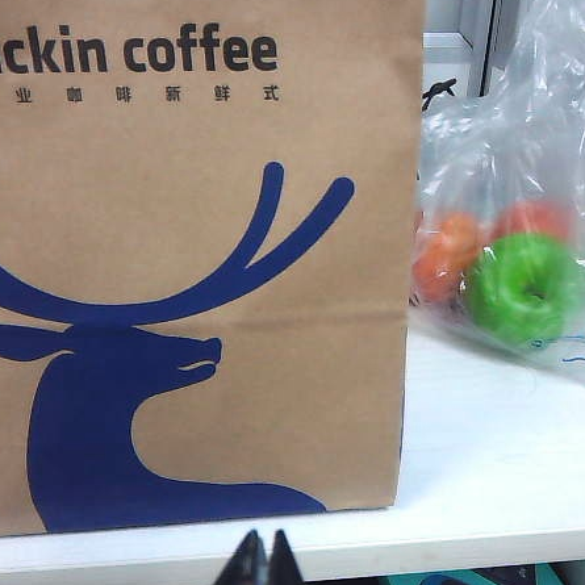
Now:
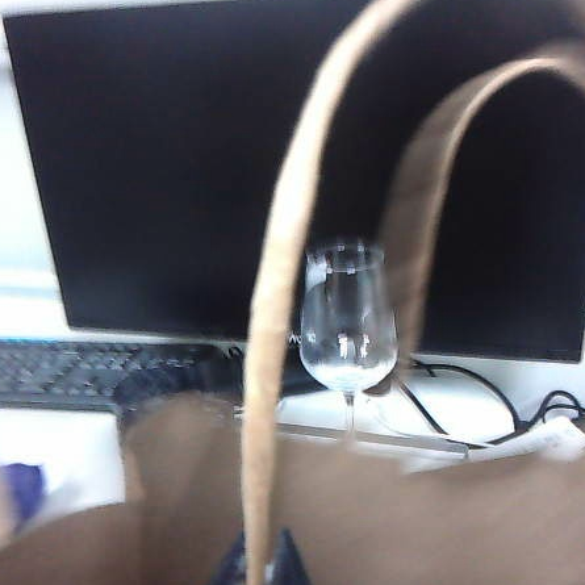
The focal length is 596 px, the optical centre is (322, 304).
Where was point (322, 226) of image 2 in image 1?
out of view
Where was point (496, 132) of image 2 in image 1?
out of view
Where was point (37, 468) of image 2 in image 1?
out of view
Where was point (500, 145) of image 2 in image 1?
out of view
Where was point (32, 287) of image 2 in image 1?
out of view
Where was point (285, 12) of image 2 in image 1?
out of view
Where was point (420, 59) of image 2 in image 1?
out of view
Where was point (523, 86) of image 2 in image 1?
out of view
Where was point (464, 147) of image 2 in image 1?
out of view
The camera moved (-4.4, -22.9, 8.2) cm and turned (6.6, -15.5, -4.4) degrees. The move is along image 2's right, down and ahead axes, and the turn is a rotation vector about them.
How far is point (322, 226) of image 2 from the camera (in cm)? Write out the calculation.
In image 1: out of view, so can't triangulate
Depth by eye ≈ 55.7 cm
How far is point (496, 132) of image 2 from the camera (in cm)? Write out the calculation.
In image 1: out of view, so can't triangulate
Depth by eye ≈ 48.5 cm
